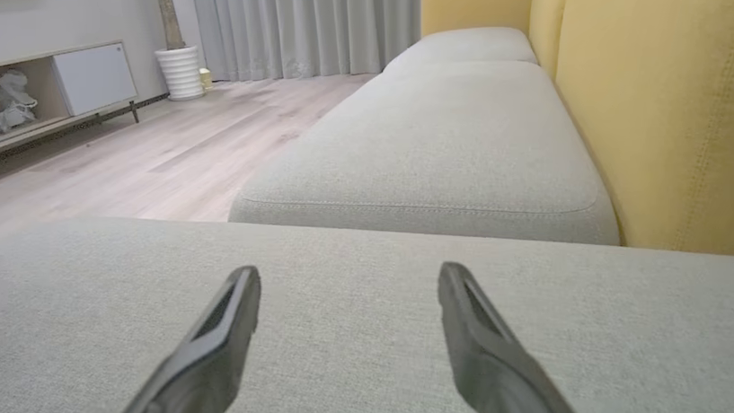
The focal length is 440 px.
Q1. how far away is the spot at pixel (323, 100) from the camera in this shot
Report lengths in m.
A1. 3.020 meters

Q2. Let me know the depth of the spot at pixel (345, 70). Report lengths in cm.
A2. 393.6 centimeters

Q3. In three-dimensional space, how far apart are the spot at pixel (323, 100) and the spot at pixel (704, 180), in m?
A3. 2.717 meters

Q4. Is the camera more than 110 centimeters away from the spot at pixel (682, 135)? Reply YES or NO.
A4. NO

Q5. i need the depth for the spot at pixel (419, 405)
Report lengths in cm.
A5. 23.8 centimeters

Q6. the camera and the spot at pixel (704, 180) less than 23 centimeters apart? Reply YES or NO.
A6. NO

